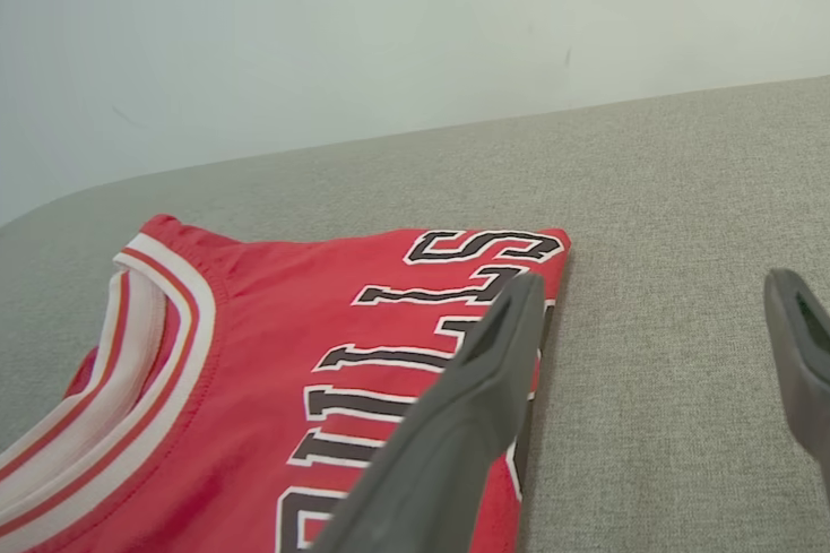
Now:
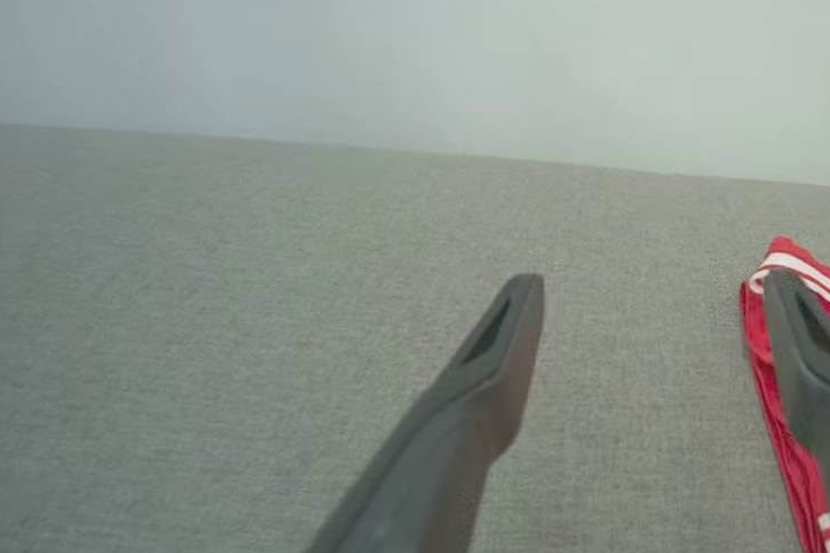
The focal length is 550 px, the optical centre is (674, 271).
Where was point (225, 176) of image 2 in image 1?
[444, 151]
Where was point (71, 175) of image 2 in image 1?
[332, 172]
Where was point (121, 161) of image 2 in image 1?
[362, 156]
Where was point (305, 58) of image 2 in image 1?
[462, 54]
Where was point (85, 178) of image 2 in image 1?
[343, 172]
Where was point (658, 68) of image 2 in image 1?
out of view
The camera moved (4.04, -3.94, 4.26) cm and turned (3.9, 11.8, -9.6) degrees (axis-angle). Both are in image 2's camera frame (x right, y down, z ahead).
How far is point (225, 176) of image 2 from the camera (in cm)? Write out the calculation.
In image 1: (444, 151)
Lens distortion: too large to triangulate
Depth ≈ 33.6 cm
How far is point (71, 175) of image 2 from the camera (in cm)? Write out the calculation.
In image 1: (332, 172)
Lens distortion: too large to triangulate
Depth ≈ 31.0 cm
